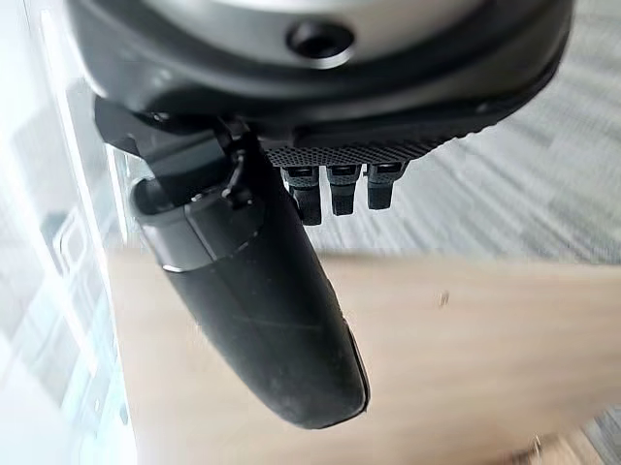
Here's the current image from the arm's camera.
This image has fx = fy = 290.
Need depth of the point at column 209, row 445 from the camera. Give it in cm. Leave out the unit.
18.7
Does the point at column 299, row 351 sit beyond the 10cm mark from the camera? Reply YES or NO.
NO.
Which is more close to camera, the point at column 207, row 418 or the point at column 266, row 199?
point at column 266, row 199
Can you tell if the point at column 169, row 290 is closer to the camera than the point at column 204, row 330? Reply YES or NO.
NO.
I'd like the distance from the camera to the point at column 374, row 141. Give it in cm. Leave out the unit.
6.7
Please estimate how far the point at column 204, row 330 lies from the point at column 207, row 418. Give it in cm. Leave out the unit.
14.2
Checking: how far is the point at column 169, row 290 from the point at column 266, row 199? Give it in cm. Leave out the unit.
9.7
